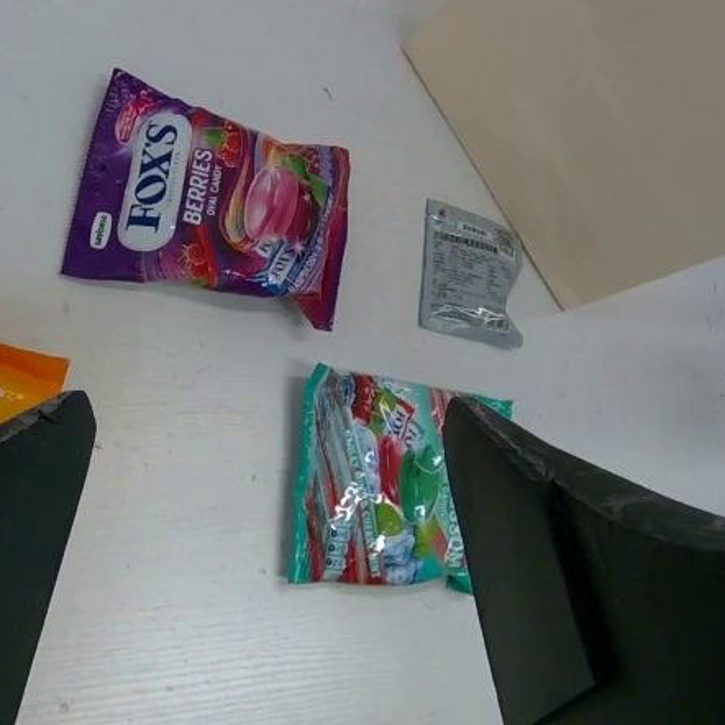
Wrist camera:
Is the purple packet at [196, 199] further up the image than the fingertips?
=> yes
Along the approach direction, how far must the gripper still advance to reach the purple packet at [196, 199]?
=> 0.233 m
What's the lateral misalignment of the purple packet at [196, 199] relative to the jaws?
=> left 0.053 m
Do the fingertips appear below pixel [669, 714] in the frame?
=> no
